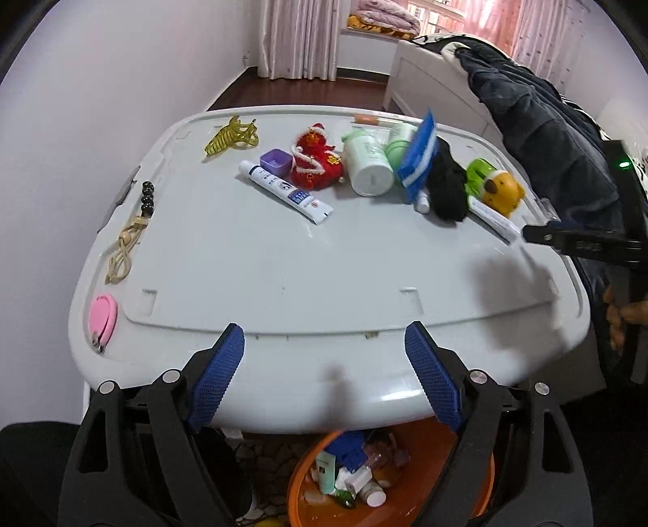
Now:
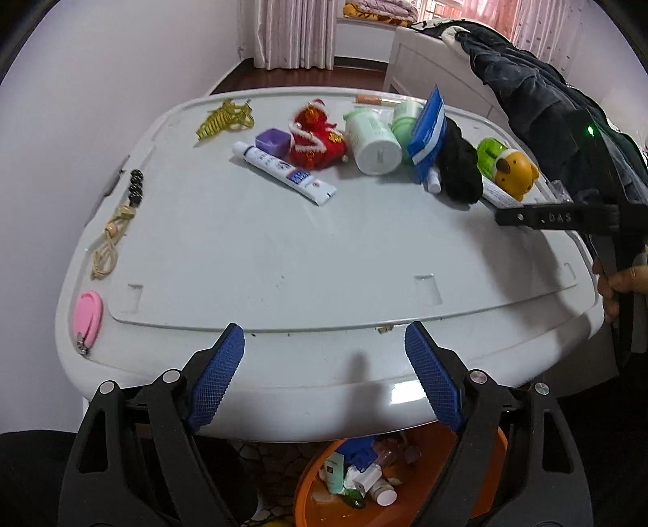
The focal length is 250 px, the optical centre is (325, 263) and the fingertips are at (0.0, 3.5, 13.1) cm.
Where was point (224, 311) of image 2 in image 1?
[230, 316]
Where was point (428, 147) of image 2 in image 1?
[418, 171]
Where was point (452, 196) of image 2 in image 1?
[440, 215]
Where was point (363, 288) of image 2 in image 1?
[353, 299]
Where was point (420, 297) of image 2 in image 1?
[403, 308]
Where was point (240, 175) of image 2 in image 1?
[245, 192]
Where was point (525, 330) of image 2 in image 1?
[501, 341]
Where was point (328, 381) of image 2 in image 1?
[321, 379]
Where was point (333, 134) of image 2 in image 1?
[332, 156]
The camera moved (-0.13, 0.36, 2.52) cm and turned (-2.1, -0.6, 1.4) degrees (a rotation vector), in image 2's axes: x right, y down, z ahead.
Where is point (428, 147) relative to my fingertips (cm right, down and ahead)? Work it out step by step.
Match in image 1: (418, 171)
Lens distortion: too large to triangulate
Estimated depth ≈ 20.8 cm
Right of the camera ≈ 9.9 cm
Down from the camera ≈ -11.2 cm
From the fingertips = (right, down, depth) - fingertips = (9.9, -11.2, 20.8) - (0.0, 3.5, 13.1) = (9.9, -14.7, 7.7) cm
Between the fingers? no
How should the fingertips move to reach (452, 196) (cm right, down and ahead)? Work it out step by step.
Match in image 1: (440, 215)
Lens distortion: too large to triangulate
Estimated depth ≈ 22.8 cm
Right of the camera ≈ 13.2 cm
Down from the camera ≈ -6.9 cm
From the fingertips = (right, down, depth) - fingertips = (13.2, -6.9, 22.8) - (0.0, 3.5, 13.1) = (13.2, -10.4, 9.7) cm
Between the fingers? no
